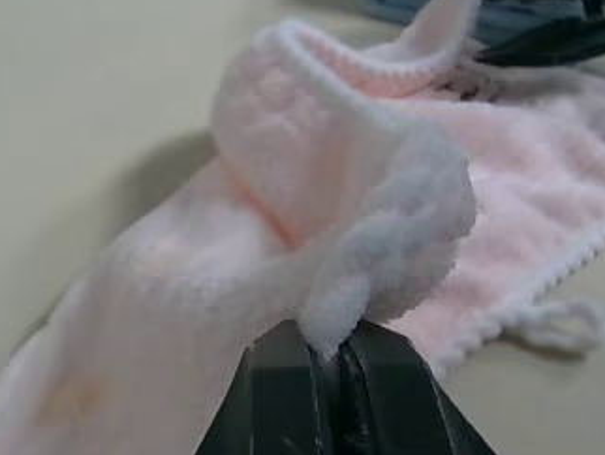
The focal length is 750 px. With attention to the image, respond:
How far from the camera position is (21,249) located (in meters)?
0.256

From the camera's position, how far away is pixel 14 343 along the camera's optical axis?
219mm

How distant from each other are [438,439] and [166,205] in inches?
7.38

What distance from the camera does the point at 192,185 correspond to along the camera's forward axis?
25.7 centimetres

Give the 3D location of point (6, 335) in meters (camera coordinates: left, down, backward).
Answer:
(0.092, 0.033, -0.221)

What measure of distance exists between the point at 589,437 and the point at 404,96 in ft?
0.645

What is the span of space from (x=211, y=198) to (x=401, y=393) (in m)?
0.178

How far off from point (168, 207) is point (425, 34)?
0.228 m

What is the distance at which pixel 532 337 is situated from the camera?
0.815 feet

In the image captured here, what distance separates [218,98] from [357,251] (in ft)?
0.546

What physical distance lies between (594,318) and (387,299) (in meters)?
0.184

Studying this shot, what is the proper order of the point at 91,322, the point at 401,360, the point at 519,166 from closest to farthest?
the point at 401,360, the point at 91,322, the point at 519,166

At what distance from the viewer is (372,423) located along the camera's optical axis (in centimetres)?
6.9

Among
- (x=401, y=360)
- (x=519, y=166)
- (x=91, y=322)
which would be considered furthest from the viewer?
(x=519, y=166)

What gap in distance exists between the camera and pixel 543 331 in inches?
9.85

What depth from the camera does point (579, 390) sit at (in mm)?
234

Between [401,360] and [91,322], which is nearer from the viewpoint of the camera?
[401,360]

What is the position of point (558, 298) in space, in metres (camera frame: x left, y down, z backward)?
(-0.092, 0.026, -0.272)

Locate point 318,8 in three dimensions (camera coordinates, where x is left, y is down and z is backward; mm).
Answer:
(-10, -145, -502)

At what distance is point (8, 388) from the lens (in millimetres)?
191

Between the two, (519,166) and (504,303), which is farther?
(519,166)

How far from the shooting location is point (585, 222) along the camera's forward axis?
1.007 ft
